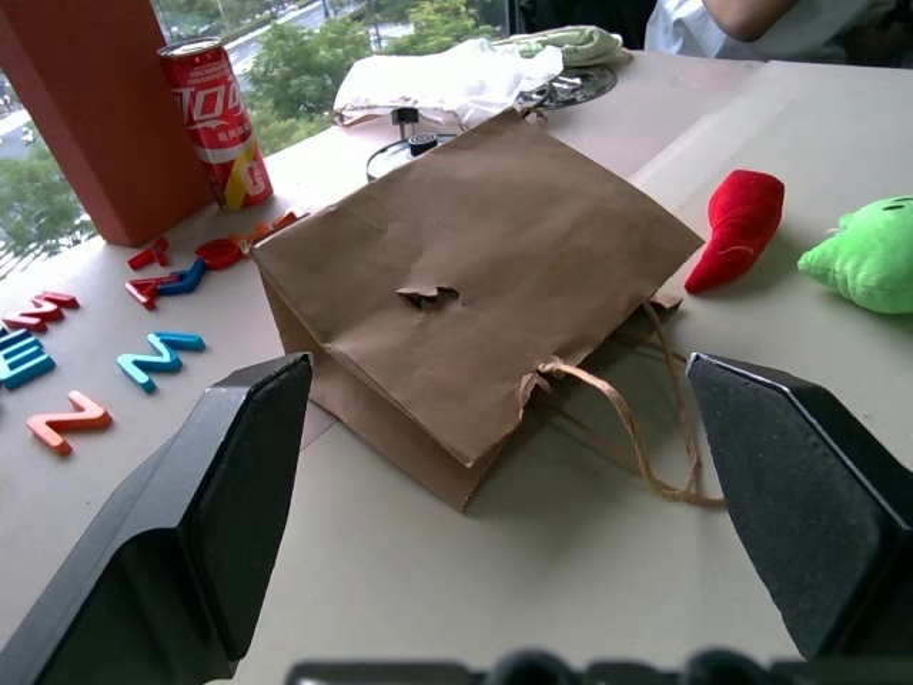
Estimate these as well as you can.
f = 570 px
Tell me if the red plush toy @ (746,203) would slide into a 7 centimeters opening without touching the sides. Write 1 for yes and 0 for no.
1

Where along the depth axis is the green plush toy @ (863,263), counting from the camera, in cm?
29.7

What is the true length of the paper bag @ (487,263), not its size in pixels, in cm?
20.6

